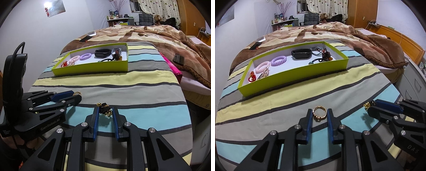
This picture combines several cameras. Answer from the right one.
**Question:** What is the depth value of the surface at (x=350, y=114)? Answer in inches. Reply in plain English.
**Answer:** 4.9 inches, roughly.

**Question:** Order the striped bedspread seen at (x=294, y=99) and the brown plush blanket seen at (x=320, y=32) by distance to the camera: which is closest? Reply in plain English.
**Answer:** The striped bedspread is nearer.

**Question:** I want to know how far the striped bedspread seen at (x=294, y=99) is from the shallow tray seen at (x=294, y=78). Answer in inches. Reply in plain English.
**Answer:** That's roughly 1.9 inches.

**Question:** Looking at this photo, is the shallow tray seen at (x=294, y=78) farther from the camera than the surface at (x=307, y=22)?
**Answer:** no

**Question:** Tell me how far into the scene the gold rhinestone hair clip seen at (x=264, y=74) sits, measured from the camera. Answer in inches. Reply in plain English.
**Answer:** It's 6.9 inches away.

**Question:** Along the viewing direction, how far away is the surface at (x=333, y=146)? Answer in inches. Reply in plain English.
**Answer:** About 3.7 inches from the camera.

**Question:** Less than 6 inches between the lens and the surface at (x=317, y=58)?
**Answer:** no

